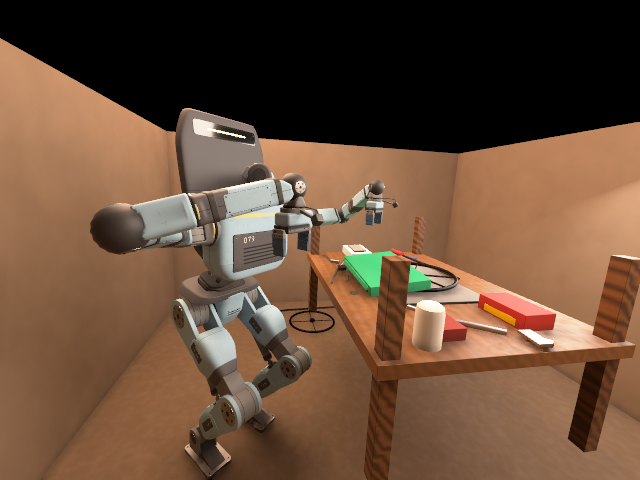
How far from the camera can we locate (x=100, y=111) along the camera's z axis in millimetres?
1629

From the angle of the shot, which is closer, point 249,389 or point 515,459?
point 249,389

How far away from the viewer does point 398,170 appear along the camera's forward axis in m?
3.20

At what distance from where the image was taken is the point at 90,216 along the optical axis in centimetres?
154.5

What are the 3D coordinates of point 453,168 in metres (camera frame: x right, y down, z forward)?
(1.599, -0.856, 3.321)

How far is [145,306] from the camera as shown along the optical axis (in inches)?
89.06

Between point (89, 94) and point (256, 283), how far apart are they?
1.40 meters

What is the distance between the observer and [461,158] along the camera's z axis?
10.664 feet

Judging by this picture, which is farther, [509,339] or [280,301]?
[280,301]

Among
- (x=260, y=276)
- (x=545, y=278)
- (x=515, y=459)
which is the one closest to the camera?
(x=515, y=459)

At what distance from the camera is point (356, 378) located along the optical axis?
196.8cm

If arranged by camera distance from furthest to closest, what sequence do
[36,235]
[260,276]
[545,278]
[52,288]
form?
1. [260,276]
2. [545,278]
3. [52,288]
4. [36,235]

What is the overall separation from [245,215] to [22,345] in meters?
1.05

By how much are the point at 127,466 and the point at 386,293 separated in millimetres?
1502

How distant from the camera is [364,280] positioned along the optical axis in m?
1.34

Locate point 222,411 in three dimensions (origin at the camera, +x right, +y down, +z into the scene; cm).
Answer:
(-38.2, 67.1, 108.5)

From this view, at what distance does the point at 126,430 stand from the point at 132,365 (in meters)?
0.62

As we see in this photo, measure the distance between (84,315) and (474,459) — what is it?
85.60 inches

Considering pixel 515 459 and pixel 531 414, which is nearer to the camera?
pixel 515 459

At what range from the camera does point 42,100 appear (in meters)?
1.21

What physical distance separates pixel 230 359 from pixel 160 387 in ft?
3.42

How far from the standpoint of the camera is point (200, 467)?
1.28m

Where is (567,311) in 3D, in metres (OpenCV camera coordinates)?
(1.868, 0.540, 2.093)
